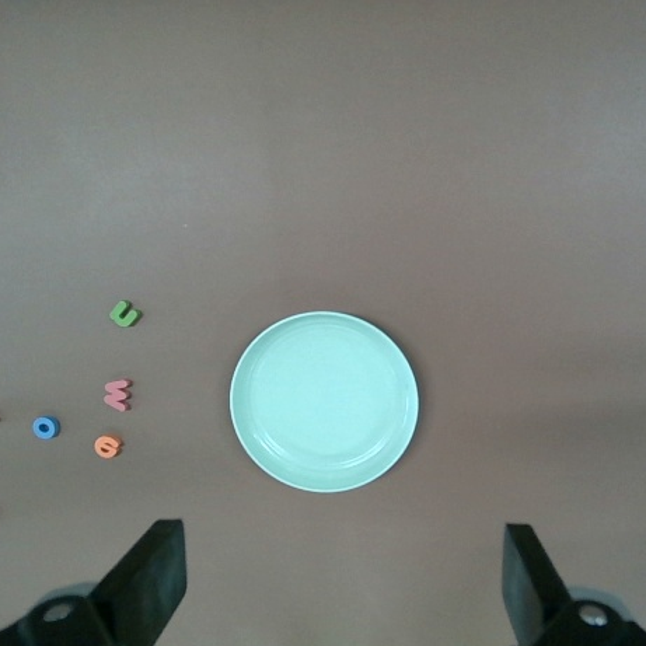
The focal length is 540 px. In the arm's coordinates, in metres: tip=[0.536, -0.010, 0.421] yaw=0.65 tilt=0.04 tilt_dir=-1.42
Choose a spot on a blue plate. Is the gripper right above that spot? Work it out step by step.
Blue plate: at (323, 398)
Spot straight below the gripper: (378, 336)
Error right in the picture ≈ -0.062 m
Error up in the picture ≈ -0.071 m
Picture right, in the arm's axes = (cos(yaw), sin(yaw)) = (cos(0.65), sin(0.65)) = (0.796, 0.605)
Picture up, in the arm's axes = (-sin(yaw), cos(yaw)) = (-0.605, 0.796)
Move = error right · picture right + error up · picture up = -0.062 · (0.796, 0.605) + (-0.071) · (-0.605, 0.796) = (-0.006, -0.094) m
New position = tip + move = (0.536, -0.010) + (-0.006, -0.094) = (0.530, -0.104) m
Distance to move = √((-0.006)² + (-0.094)²) = 0.094 m
Lined up (within 0.02 m)? 0.094 ≥ 0.02, so no
